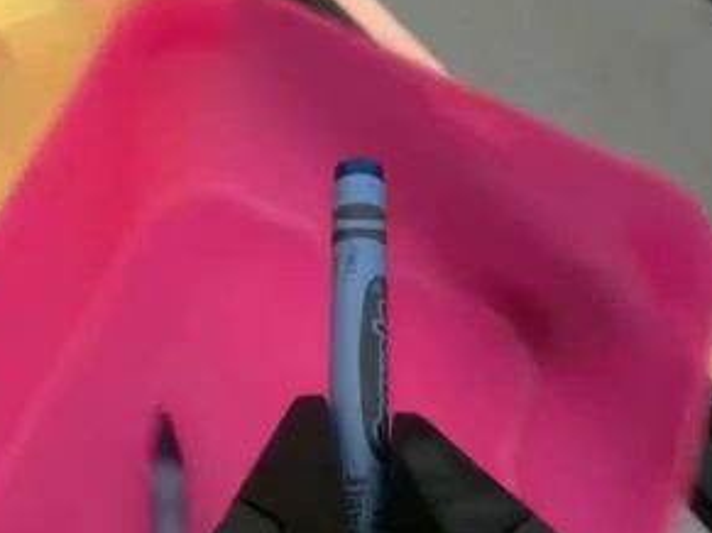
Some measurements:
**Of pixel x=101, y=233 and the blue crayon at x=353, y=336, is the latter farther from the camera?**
No

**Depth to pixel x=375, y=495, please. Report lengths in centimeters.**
9 centimeters

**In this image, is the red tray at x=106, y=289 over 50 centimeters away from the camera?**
No

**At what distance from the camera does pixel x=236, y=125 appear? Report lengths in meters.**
0.20 meters

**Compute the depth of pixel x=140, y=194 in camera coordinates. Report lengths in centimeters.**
20 centimeters

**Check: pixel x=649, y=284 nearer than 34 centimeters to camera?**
Yes

